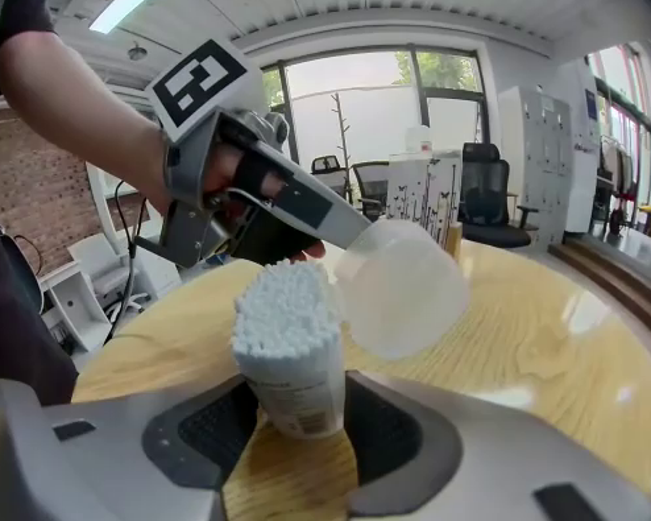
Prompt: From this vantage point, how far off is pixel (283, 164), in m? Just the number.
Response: 0.116

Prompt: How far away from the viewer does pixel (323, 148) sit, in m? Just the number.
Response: 2.492

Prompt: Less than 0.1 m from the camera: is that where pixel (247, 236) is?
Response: No

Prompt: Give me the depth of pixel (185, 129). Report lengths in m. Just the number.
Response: 0.091

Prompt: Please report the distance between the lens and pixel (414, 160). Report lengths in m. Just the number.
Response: 0.229

